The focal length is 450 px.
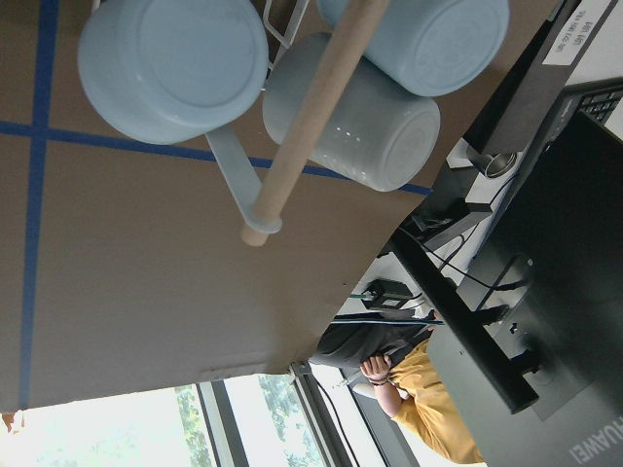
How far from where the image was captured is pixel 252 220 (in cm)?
21.5

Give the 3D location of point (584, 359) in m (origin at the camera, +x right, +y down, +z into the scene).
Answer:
(0.311, 0.146, 0.514)

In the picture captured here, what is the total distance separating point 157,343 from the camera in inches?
21.99

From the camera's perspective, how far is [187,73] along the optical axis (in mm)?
167

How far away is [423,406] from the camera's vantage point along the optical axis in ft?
5.467

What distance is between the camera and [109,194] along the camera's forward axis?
1.243 feet

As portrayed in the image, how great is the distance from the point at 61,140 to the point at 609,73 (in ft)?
2.475

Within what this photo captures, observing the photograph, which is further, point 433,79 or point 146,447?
point 146,447

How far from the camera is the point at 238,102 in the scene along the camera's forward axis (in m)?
0.188

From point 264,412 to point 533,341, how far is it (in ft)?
6.132

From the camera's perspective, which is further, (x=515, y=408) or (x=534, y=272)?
(x=534, y=272)

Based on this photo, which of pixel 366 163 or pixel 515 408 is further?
pixel 515 408

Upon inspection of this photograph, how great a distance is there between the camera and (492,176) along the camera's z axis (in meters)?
0.666

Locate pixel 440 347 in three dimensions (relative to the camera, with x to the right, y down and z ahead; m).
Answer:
(0.228, 0.207, 0.802)

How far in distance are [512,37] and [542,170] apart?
0.185 m

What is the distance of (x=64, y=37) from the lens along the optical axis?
283 millimetres

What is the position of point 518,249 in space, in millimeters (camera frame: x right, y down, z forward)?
(270, 23, 590)

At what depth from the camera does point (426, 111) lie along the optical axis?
229 mm

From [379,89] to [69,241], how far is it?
313 millimetres

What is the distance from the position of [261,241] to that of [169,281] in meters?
0.296

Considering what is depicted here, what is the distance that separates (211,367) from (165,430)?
1609 mm

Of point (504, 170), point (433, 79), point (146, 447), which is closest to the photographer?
point (433, 79)

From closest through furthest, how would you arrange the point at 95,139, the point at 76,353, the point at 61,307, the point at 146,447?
1. the point at 95,139
2. the point at 61,307
3. the point at 76,353
4. the point at 146,447
